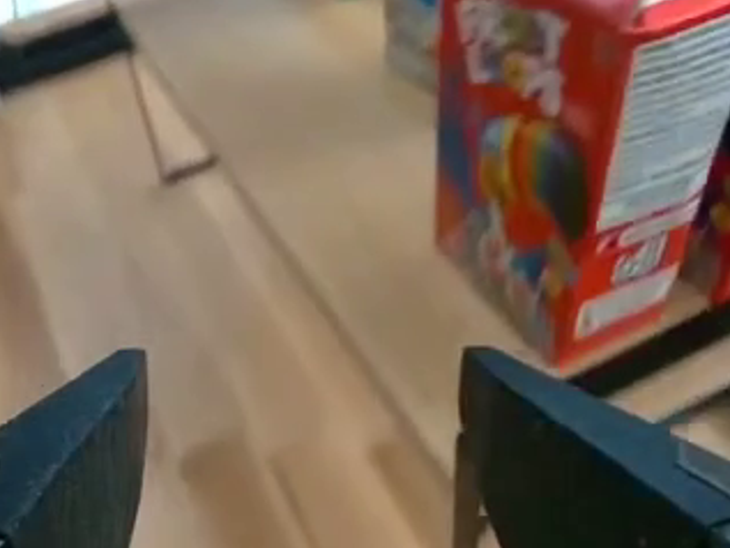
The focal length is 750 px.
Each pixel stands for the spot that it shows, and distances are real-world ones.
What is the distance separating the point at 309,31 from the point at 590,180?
27.2cm

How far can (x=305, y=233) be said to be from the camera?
308mm

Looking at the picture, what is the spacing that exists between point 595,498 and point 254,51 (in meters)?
0.380

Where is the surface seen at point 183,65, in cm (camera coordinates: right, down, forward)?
(-10.4, -11.9, 41.2)

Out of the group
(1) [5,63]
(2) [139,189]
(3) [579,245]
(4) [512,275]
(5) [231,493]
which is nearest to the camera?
(3) [579,245]

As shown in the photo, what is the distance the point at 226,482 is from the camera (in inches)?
15.47

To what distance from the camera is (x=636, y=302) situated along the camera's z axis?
24.2cm

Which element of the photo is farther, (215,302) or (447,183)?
(215,302)

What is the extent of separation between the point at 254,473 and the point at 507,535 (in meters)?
0.320

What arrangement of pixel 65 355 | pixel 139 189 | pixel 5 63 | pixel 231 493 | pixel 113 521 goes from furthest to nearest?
pixel 5 63 > pixel 139 189 > pixel 65 355 > pixel 231 493 > pixel 113 521

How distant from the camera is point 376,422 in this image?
1.370 ft

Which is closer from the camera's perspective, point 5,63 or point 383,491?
point 383,491

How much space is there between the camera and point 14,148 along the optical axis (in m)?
0.625

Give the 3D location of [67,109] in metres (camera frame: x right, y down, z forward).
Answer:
(-0.278, -0.155, 0.663)

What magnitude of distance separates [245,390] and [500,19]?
28.6cm

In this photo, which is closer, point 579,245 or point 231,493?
point 579,245

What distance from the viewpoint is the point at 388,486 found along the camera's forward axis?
0.390m

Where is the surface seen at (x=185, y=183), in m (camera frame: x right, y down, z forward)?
(-0.142, -0.072, 0.576)

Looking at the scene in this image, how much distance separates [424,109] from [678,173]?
0.565 feet

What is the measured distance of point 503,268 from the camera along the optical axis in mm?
257

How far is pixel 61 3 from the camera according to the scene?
2.678ft

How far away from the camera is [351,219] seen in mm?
312

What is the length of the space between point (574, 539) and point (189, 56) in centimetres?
39.0
